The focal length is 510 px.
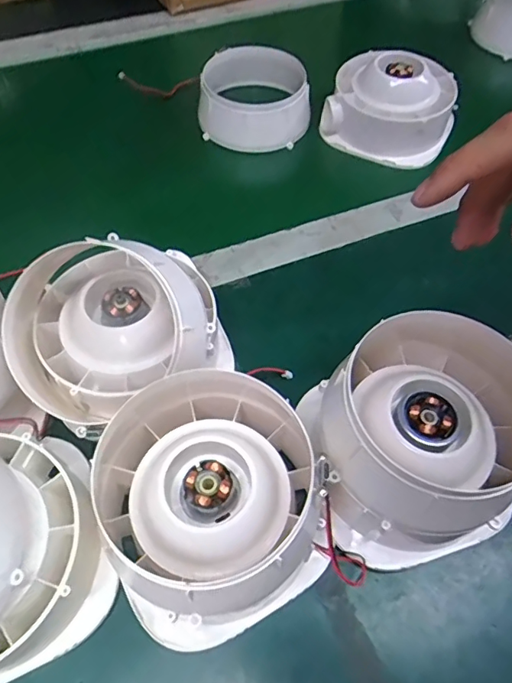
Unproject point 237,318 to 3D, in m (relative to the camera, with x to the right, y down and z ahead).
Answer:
(-0.016, -0.019, 0.431)

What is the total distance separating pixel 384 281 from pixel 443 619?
259mm

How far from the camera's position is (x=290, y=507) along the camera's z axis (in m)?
0.299

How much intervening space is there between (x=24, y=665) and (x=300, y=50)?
844 mm

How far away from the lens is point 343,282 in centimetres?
45.3

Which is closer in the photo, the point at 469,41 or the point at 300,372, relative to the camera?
the point at 300,372

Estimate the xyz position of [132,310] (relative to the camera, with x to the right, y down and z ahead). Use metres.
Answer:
(-0.085, -0.021, 0.354)

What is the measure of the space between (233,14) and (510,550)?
2.417ft

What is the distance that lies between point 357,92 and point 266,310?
0.274m

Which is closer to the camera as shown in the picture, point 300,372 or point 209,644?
point 209,644

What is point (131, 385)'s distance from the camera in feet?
1.148

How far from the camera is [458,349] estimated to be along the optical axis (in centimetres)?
34.8

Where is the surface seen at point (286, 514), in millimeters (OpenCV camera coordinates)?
(18, 101, 297)

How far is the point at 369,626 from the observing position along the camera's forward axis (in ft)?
1.008

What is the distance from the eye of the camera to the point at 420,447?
0.296 metres

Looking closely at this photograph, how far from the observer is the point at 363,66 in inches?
21.65

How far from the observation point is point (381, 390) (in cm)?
32.6

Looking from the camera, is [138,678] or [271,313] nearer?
[138,678]

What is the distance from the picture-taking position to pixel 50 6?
0.720 m

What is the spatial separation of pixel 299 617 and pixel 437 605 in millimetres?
86

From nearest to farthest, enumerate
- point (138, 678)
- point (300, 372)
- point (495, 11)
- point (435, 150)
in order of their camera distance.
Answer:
point (138, 678) < point (300, 372) < point (435, 150) < point (495, 11)

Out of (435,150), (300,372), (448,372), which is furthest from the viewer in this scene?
(435,150)

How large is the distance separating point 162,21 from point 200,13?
54 millimetres
